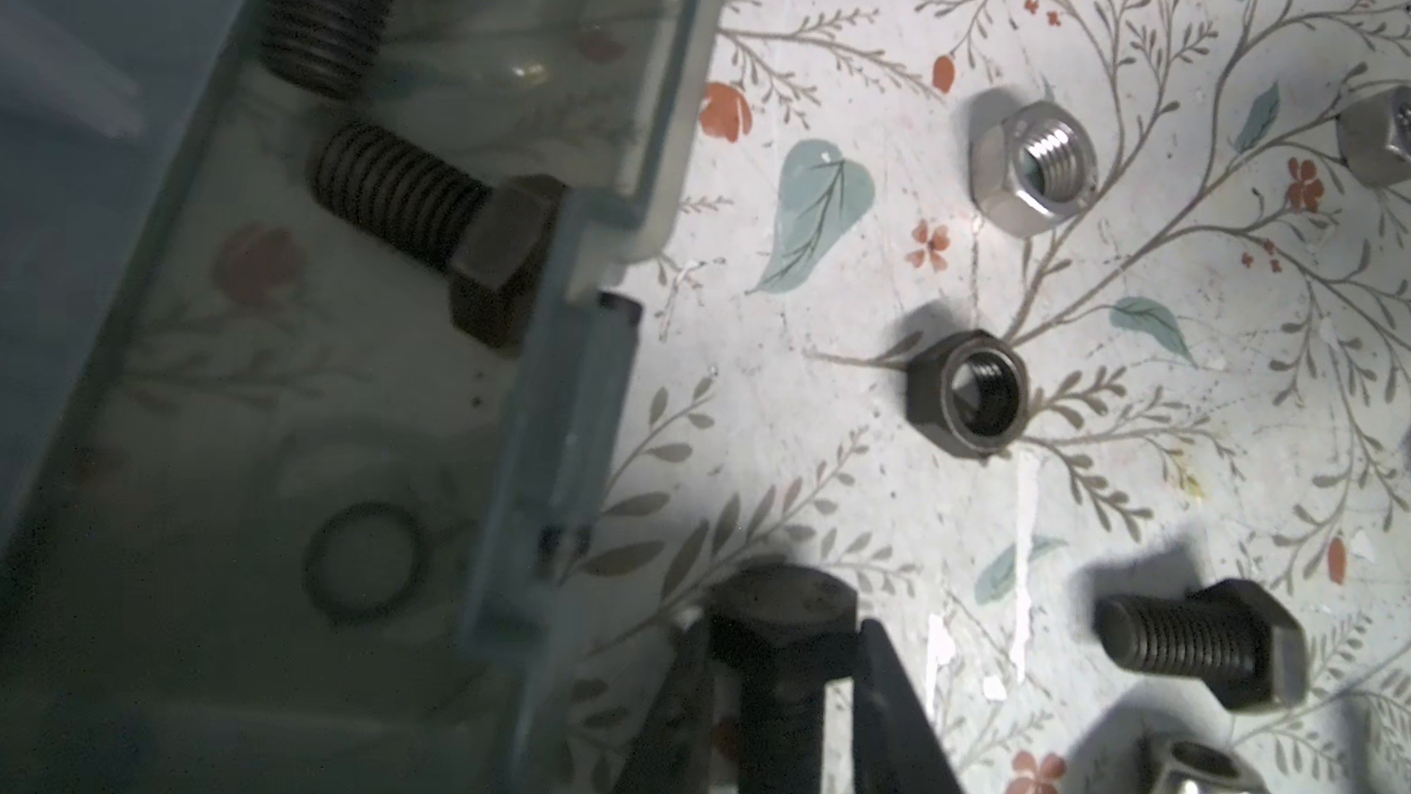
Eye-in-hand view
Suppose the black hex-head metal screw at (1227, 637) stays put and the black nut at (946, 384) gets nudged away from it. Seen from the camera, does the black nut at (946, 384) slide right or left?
left
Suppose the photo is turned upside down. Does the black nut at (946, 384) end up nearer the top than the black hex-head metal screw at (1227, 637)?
no
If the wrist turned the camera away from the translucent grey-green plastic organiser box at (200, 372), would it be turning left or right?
right
